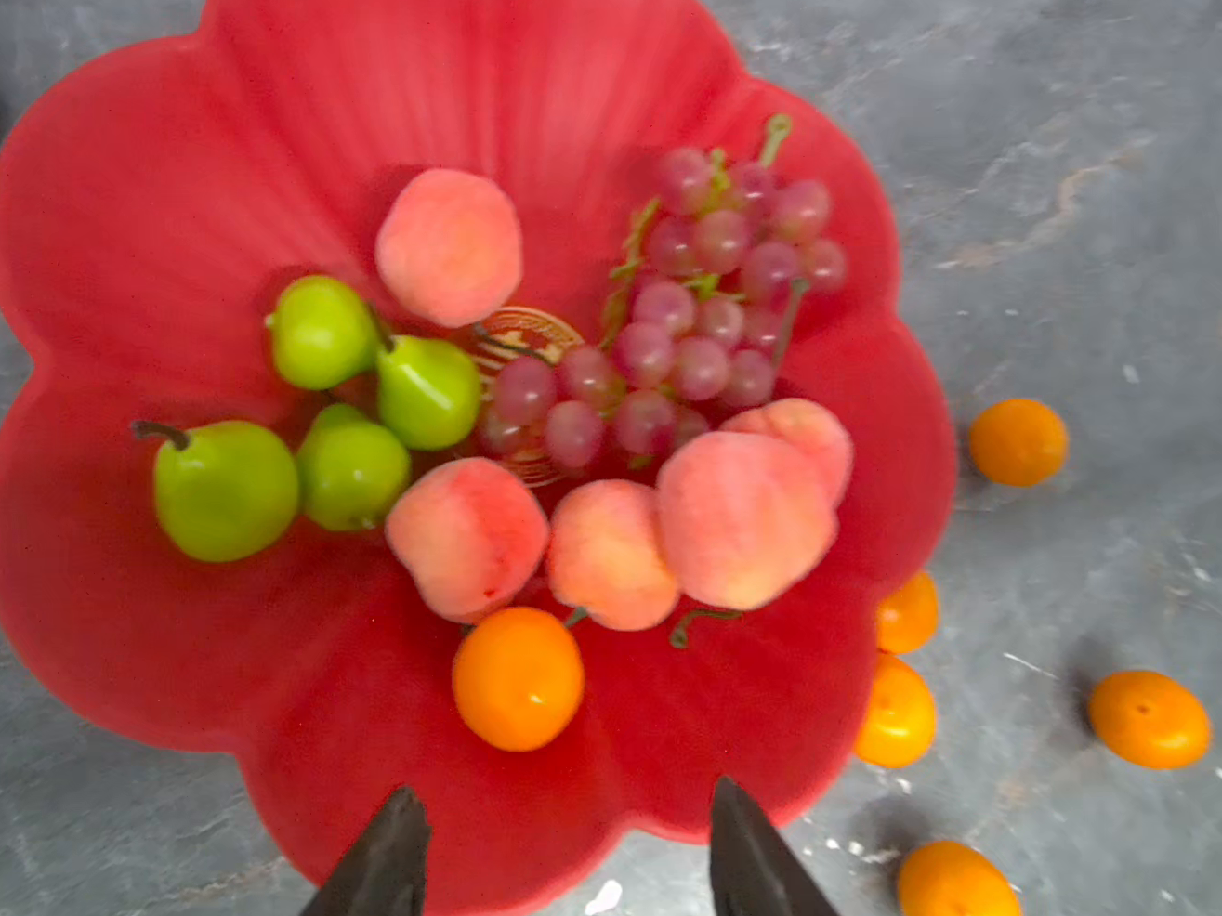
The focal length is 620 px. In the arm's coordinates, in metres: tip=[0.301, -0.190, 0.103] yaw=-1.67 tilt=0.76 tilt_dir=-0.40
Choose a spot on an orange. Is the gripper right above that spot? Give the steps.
Orange: pixel (518, 665)
Going straight down, the gripper lands at: (495, 745)
Gap right in the image ≈ 0.004 m
Gap up in the image ≈ 0.018 m
Image right, in the arm's axes = (cos(yaw), sin(yaw)) = (cos(-1.67), sin(-1.67)) = (-0.099, -0.995)
Image up, in the arm's axes = (-sin(yaw), cos(yaw)) = (0.995, -0.099)
Move = gap right × image right + gap up × image up = 0.004 × (-0.099, -0.995) + 0.018 × (0.995, -0.099) = (0.018, -0.006) m
Target = tip + move = (0.301, -0.190) + (0.018, -0.006) = (0.319, -0.196) m
Length of the move = √(0.018² + (-0.006)²) = 0.019 m
Lined up (within 0.02 m)? 0.019 < 0.02, so yes
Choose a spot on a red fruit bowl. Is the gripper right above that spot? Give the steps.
Red fruit bowl: pixel (208, 170)
Going straight down, the gripper lands at: (495, 745)
Gap right in the image ≈ -0.082 m
Gap up in the image ≈ 0.139 m
Image right, in the arm's axes = (cos(yaw), sin(yaw)) = (cos(-1.67), sin(-1.67)) = (-0.099, -0.995)
Image up, in the arm's axes = (-sin(yaw), cos(yaw)) = (0.995, -0.099)
Move = gap right × image right + gap up × image up = -0.082 × (-0.099, -0.995) + 0.139 × (0.995, -0.099) = (0.146, 0.068) m
Target = tip + move = (0.301, -0.190) + (0.146, 0.068) = (0.447, -0.122) m
Length of the move = √(0.146² + 0.068²) = 0.161 m
Lined up (within 0.02 m)? 0.161 ≥ 0.02, so no
